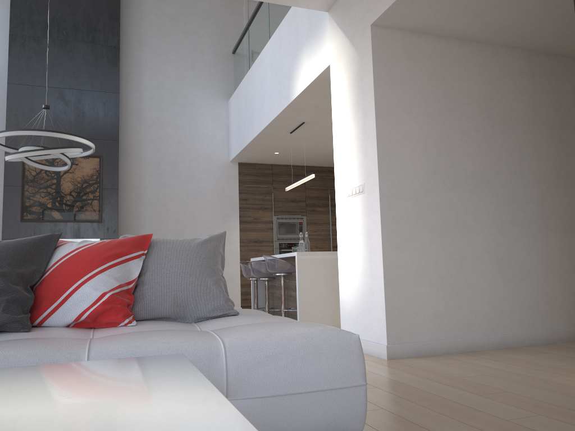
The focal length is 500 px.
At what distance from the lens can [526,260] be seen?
4051 mm

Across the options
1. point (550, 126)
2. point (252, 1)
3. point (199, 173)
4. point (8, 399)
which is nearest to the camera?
point (8, 399)

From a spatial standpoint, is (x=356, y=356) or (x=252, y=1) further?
(x=252, y=1)

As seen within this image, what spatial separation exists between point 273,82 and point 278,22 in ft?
2.72

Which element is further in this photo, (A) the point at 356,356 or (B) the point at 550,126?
(B) the point at 550,126

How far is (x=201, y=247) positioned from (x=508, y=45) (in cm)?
336

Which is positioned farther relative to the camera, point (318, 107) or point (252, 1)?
point (252, 1)

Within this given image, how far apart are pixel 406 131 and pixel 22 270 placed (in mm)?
2812

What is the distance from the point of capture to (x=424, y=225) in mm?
3762

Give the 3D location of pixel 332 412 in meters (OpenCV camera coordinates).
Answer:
(0.15, 0.66, 1.68)

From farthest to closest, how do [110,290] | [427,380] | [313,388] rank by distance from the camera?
1. [427,380]
2. [110,290]
3. [313,388]

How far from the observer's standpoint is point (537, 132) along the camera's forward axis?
4.25 metres

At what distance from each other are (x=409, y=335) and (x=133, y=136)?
576 cm

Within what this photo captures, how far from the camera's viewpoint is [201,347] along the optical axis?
1597 millimetres

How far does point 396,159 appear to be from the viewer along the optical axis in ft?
12.3

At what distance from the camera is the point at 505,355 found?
3.54 meters

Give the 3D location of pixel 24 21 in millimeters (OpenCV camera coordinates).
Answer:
(-3801, -2811, 7195)

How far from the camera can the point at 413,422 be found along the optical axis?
2.06m

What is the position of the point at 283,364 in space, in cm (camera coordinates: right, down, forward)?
(-1, 49, 165)

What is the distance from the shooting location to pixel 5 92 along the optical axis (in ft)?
23.9

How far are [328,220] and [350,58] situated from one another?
4.86 meters

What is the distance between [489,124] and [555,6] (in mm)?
951

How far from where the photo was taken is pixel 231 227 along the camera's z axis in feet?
26.8
